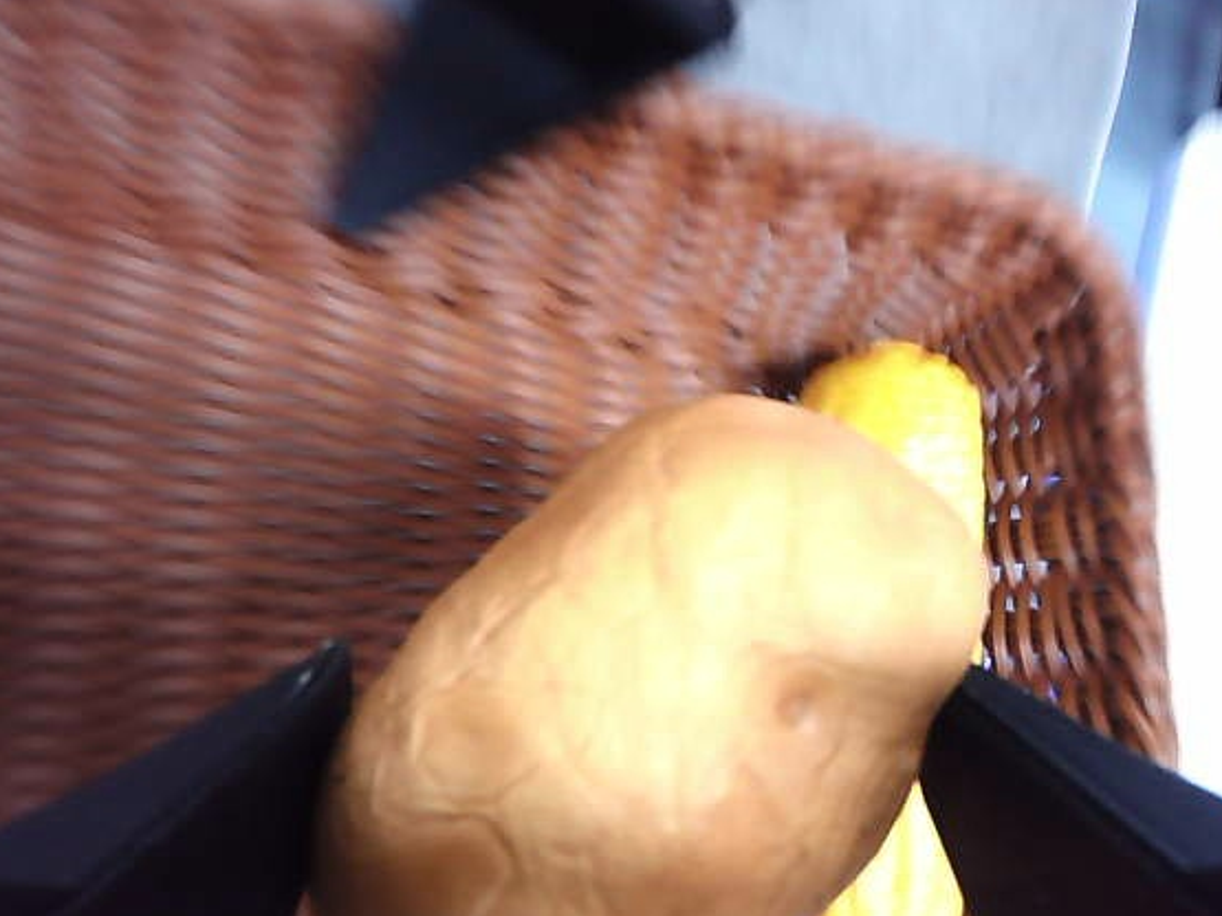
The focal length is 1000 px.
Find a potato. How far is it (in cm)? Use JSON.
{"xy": [666, 701], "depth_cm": 9.8}
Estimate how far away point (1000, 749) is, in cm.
10.8
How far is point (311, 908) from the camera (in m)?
0.115
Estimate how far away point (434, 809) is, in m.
0.100
